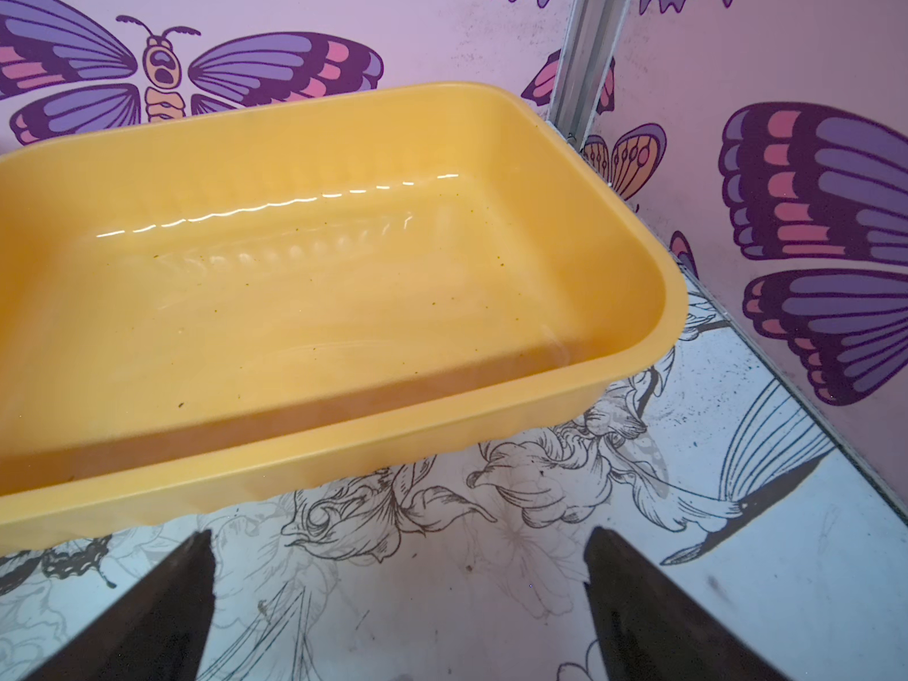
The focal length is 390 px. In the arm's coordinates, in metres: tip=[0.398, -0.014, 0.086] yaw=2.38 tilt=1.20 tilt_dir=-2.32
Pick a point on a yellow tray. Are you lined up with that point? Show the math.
Yellow tray: at (246, 306)
Going straight down, the gripper lands at: (408, 614)
Offset right in the picture ≈ -0.104 m
Offset up in the picture ≈ 0.154 m
Picture right, in the arm's axes = (cos(yaw), sin(yaw)) = (cos(2.38), sin(2.38)) = (-0.724, 0.690)
Picture up, in the arm's axes = (-sin(yaw), cos(yaw)) = (-0.690, -0.724)
Move = offset right × picture right + offset up × picture up = -0.104 × (-0.724, 0.690) + 0.154 × (-0.690, -0.724) = (-0.031, -0.183) m
New position = tip + move = (0.398, -0.014) + (-0.031, -0.183) = (0.367, -0.197) m
Length of the move = √((-0.031)² + (-0.183)²) = 0.186 m
Lined up (within 0.02 m)? 0.186 ≥ 0.02, so no
